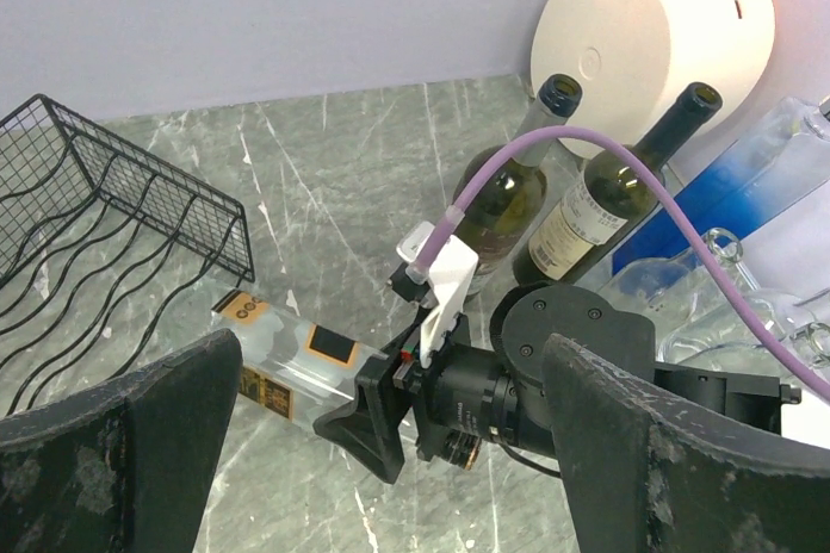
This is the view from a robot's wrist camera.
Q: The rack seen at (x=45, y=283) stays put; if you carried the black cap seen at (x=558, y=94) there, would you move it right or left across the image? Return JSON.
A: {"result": "left"}
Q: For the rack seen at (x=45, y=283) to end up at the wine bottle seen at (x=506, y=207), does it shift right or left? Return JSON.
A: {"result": "right"}
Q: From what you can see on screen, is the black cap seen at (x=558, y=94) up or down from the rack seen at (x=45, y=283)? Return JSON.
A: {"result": "up"}
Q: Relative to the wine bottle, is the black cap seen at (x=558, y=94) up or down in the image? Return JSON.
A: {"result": "up"}
